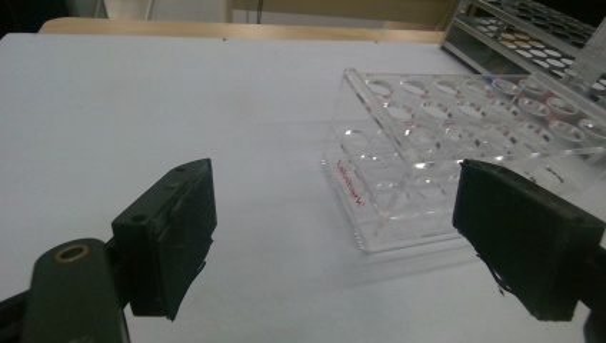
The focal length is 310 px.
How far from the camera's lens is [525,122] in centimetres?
17.6

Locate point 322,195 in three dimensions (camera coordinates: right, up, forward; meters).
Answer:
(0.013, -0.016, 0.207)

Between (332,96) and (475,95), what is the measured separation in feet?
0.449

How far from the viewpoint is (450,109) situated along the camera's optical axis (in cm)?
17.3

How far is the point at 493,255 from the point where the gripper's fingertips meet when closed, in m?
0.055

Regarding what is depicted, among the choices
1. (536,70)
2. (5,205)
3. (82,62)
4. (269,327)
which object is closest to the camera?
(269,327)

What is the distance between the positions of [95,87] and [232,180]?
0.502ft

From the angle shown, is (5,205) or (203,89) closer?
(5,205)

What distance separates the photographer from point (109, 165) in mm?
198

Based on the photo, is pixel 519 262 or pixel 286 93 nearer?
pixel 519 262

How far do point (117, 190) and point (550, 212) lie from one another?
203mm

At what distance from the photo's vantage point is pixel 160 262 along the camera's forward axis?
66 mm

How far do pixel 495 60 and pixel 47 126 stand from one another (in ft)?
1.443

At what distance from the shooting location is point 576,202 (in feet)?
0.787

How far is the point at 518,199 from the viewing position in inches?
3.08

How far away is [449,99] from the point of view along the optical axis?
0.180 meters

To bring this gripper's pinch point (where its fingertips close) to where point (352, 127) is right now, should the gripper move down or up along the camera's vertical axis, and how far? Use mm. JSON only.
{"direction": "up", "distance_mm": 30}

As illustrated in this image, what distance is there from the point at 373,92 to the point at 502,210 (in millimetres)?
104

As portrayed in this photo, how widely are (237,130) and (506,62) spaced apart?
12.43 inches

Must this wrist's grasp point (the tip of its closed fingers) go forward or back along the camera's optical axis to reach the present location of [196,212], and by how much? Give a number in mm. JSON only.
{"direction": "back", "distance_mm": 28}

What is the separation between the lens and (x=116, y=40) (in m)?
0.315

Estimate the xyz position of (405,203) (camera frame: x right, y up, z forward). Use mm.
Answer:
(57, -18, 173)

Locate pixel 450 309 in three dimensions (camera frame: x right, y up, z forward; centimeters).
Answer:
(7.8, -7.3, 16.3)

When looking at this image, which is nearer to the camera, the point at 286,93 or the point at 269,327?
the point at 269,327

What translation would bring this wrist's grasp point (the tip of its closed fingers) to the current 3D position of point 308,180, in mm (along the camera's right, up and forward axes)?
(-6, -4, 103)

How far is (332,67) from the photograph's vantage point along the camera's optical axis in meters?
0.343

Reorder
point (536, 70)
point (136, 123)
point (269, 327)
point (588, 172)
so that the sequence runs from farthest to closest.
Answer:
point (536, 70) > point (136, 123) > point (588, 172) > point (269, 327)
